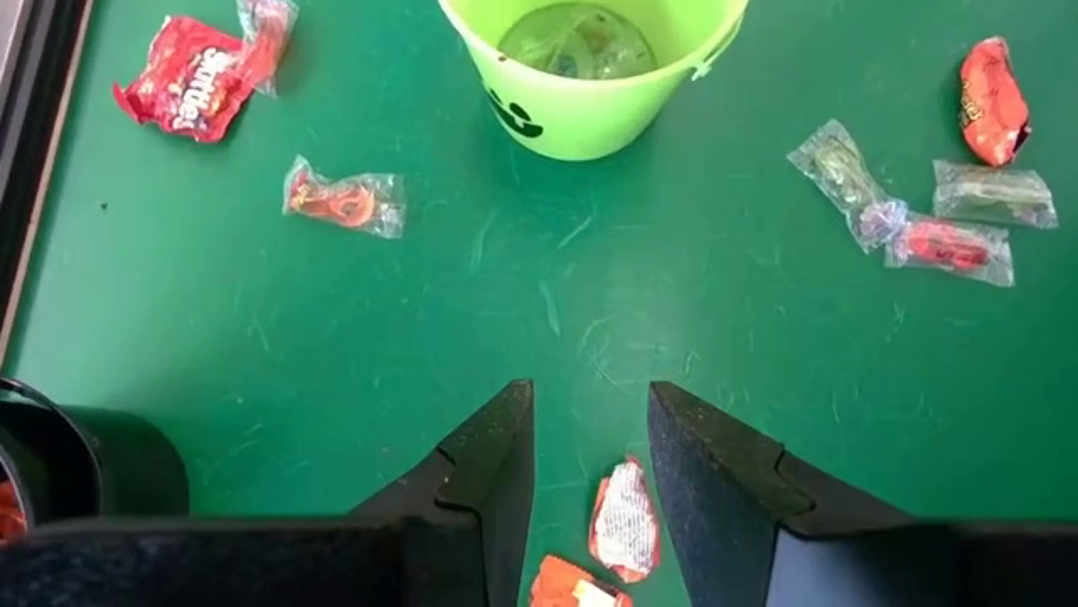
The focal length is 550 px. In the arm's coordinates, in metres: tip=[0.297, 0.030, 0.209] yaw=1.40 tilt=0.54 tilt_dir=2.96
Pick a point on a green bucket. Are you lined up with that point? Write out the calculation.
Green bucket: pixel (575, 118)
Going straight down, the gripper lands at: (560, 411)
Error right in the image ≈ 0.006 m
Error up in the image ≈ 0.138 m
Image right, in the arm's axes = (cos(yaw), sin(yaw)) = (cos(1.40), sin(1.40)) = (0.170, 0.985)
Image up, in the arm's axes = (-sin(yaw), cos(yaw)) = (-0.985, 0.170)
Move = error right · image right + error up · image up = 0.006 · (0.170, 0.985) + 0.138 · (-0.985, 0.170) = (-0.135, 0.029) m
Goal = tip + move = (0.297, 0.030) + (-0.135, 0.029) = (0.162, 0.059) m
Distance to move = √((-0.135)² + 0.029²) = 0.138 m
Lined up (within 0.02 m)? 0.138 ≥ 0.02, so no
